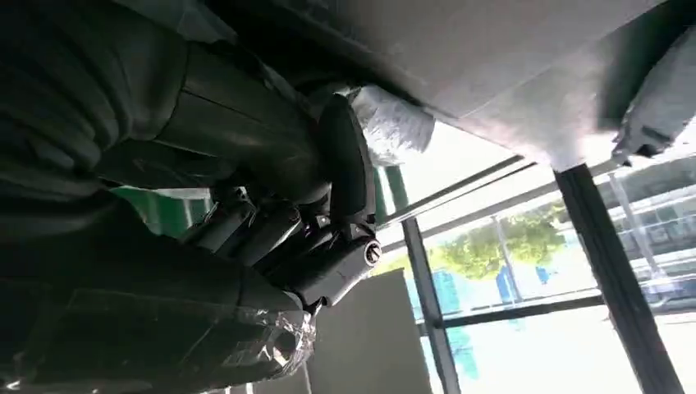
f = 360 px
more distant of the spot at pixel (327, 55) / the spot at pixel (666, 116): the spot at pixel (666, 116)
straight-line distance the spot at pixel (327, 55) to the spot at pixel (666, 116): 30 cm
